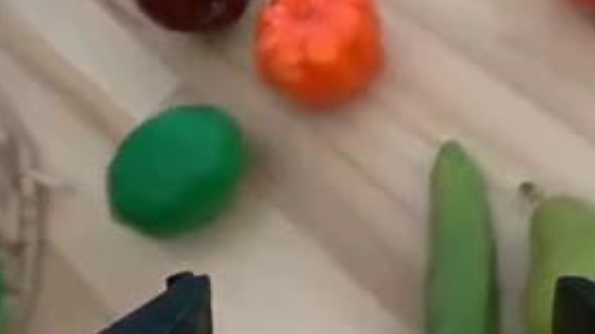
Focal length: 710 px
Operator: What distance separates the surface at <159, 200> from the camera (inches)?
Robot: It's roughly 15.1 in from the lens.
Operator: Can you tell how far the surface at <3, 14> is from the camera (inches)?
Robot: The surface at <3, 14> sits about 20.9 in away.
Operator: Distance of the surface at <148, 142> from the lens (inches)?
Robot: Approximately 15.4 in.
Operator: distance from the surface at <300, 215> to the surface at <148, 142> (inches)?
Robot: Close to 3.8 in.
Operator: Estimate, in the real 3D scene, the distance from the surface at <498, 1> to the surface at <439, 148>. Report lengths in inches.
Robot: Approximately 4.1 in.
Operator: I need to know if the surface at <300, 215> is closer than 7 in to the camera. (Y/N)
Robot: N
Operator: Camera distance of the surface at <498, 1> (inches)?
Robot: Roughly 17.1 in from the viewpoint.
